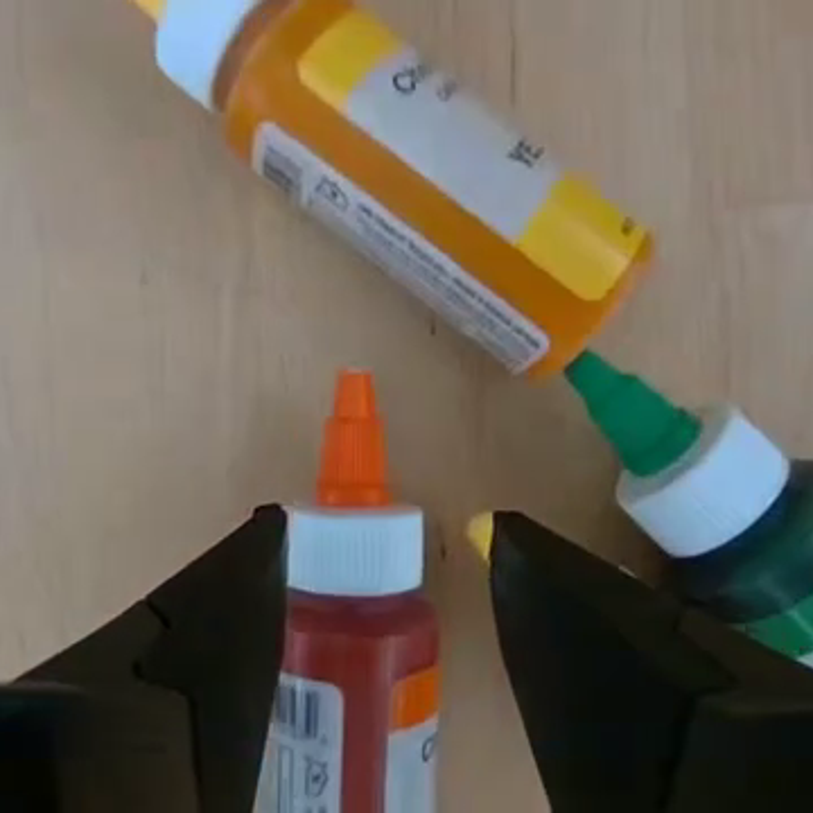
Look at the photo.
Ranked by vertical place in the image, with rank 1 nearest the top edge, which of the green bottle at (787, 554) or the orange-yellow bottle at (430, 181) has the higher-numbered rank?
=> The green bottle
A caption banner slides in from one edge of the photo. From which edge, bottom or top, must it come to cover the orange-yellow bottle at (430, 181) before the red-orange bottle at (355, 658)?
=> Top
On a slide of this picture viewed from its printed side, which way from the green bottle at (787, 554) is the red-orange bottle at (355, 658), left or right?
=> Left
If the camera rolled a half turn around its lens axis, which side of the image would the green bottle at (787, 554) be on, left or right?
=> Left
